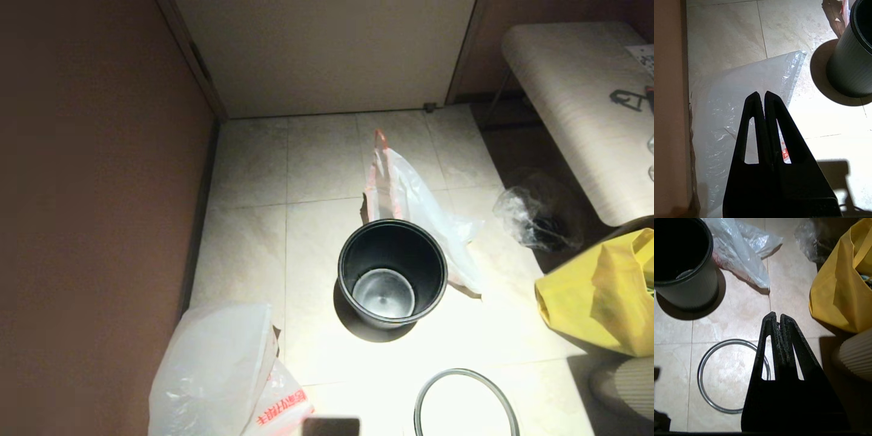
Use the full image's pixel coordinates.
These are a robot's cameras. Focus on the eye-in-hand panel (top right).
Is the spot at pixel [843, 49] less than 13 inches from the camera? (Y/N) N.
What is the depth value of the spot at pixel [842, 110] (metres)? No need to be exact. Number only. 0.78
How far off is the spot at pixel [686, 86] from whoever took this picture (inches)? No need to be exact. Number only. 28
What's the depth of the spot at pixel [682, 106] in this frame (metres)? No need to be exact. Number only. 0.63
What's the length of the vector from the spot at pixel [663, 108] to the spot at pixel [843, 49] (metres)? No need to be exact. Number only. 0.51
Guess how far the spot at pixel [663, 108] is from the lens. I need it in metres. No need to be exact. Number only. 0.45
